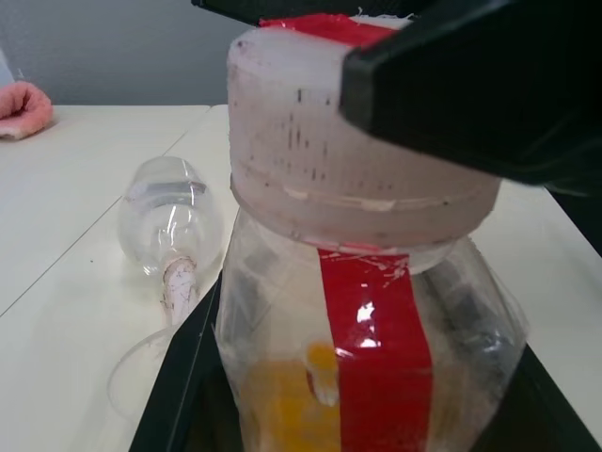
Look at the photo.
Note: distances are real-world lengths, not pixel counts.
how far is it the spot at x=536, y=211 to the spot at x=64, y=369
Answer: About 36.1 cm
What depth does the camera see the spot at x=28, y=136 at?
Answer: About 50.1 cm
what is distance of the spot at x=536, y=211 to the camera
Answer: About 31.0 cm
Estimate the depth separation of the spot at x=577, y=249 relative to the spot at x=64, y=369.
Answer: About 6.9 cm
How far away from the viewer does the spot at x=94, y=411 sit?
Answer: About 18.1 cm
